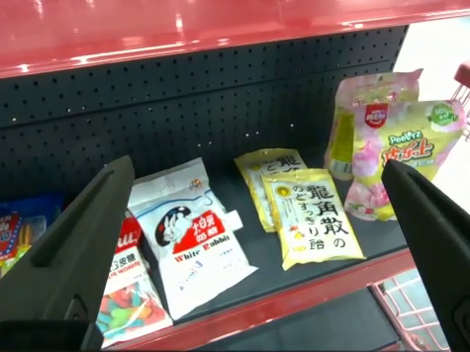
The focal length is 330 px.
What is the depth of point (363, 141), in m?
0.490
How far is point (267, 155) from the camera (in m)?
0.661
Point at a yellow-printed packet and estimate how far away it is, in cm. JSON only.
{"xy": [316, 218], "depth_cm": 54.4}
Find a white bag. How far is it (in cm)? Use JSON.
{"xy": [193, 242], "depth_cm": 49.2}
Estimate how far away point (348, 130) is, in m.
0.546
